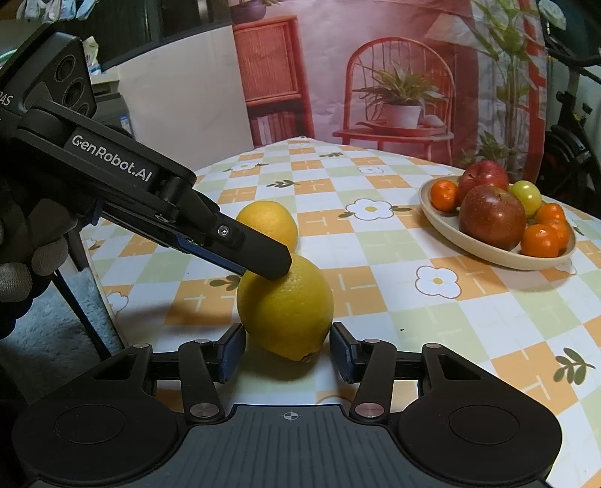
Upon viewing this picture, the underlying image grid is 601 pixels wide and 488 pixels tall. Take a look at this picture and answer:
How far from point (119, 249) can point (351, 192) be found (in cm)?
31.2

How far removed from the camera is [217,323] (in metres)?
0.195

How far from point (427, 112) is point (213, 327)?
988 millimetres

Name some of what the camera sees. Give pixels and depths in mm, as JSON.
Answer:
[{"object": "red chair", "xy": [394, 98], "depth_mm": 778}, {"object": "plate", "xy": [485, 255], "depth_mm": 192}]

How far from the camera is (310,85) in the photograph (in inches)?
30.57

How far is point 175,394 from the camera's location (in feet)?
0.463

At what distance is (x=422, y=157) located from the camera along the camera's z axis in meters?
0.891

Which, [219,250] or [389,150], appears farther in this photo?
[389,150]

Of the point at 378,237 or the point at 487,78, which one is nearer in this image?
the point at 378,237

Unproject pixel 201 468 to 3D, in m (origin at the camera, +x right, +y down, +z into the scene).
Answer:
(-0.016, 0.037, 0.039)

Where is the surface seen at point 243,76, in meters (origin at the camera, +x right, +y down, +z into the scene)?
(-0.146, -0.612, 0.763)

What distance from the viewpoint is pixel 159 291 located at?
23.4cm

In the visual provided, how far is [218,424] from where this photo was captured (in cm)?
5.3

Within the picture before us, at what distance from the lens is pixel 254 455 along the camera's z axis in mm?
44

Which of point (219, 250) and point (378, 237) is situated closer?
point (219, 250)

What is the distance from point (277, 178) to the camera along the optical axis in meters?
0.435

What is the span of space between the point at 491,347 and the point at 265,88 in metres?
0.924

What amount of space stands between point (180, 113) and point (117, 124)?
0.311m
